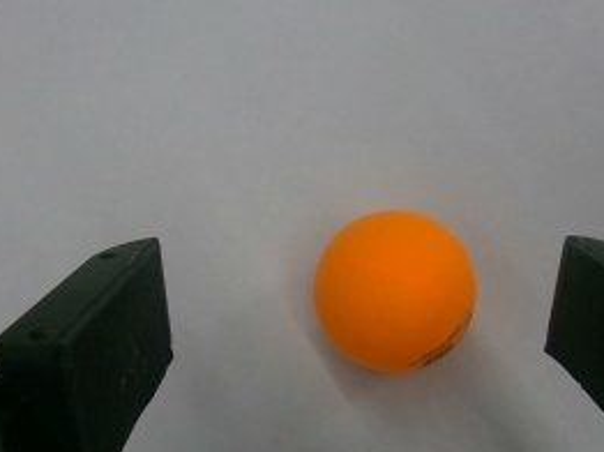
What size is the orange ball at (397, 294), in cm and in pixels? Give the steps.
Physical size ≈ 3.8 cm
Edges: (339, 235), (451, 348)
Size in pixels = √((451 - 339)² + (348 - 235)²) = 159 px
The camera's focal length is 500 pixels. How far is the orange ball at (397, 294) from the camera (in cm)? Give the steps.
Depth = focal length × physical size / size in pixels = 500 × 3.8 / 159 = 11.9 cm
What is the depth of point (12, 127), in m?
0.169
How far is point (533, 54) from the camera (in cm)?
16.1
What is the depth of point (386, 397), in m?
0.142
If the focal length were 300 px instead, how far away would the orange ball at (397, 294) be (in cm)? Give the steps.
Depth = focal length × physical size / size in pixels = 300 × 3.8 / 159 = 7.2 cm
